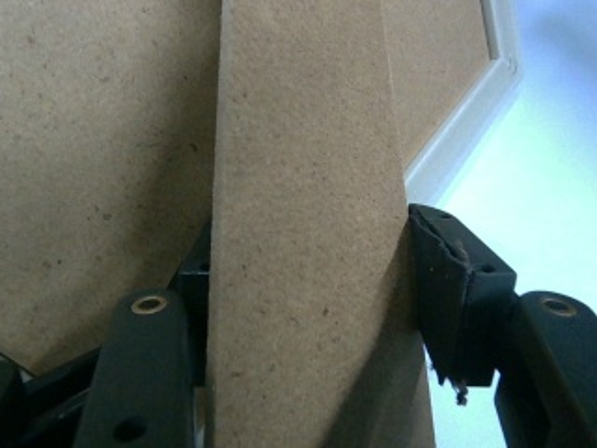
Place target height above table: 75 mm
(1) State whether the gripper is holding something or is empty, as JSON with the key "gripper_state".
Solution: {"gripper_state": "holding something"}
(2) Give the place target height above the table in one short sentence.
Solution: The place target height above the table is 75 mm.
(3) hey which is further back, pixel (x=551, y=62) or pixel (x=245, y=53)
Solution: pixel (x=551, y=62)
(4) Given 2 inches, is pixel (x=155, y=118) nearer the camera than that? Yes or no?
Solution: no
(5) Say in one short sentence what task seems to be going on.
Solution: A gripper seems to be grasping a brown cardboard-like object.
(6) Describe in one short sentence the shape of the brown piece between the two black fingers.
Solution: It looks like a long, flat-faced strip with straight edges.
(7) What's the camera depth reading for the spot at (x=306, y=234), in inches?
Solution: ~3.1 inches
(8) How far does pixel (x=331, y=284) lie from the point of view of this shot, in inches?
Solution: ~3.1 inches
